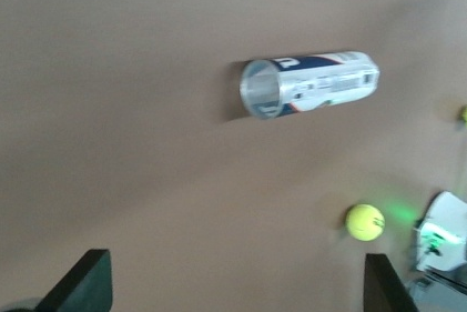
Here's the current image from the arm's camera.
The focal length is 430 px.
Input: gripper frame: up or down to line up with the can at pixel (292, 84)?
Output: It's up.
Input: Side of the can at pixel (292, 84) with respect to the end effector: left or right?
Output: Hmm, right.
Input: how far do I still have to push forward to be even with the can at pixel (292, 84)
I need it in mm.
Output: Something like 370 millimeters.
